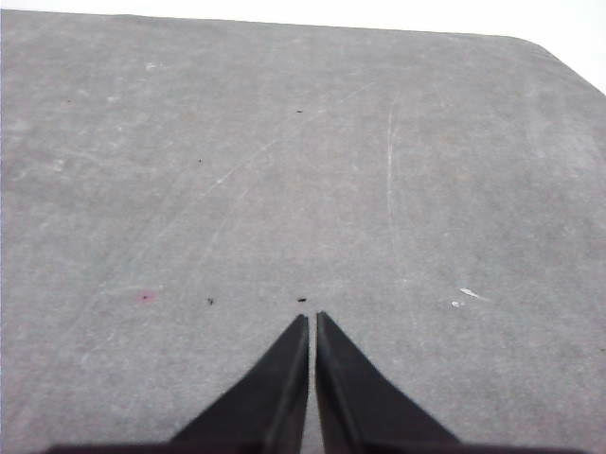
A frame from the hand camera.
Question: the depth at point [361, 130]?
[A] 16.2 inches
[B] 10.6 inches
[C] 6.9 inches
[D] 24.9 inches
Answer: A

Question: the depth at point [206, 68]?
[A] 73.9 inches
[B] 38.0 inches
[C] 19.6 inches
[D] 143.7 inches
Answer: C

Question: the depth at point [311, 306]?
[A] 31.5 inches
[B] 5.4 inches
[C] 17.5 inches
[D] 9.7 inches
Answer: D

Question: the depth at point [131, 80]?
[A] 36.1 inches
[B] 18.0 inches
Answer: B

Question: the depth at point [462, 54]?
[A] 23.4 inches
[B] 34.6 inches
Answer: A

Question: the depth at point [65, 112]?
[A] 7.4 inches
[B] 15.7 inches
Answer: B

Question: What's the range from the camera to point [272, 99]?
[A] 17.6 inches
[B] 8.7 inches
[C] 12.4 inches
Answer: A

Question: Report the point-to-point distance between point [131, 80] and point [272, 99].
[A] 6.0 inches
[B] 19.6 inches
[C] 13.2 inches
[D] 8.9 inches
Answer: A

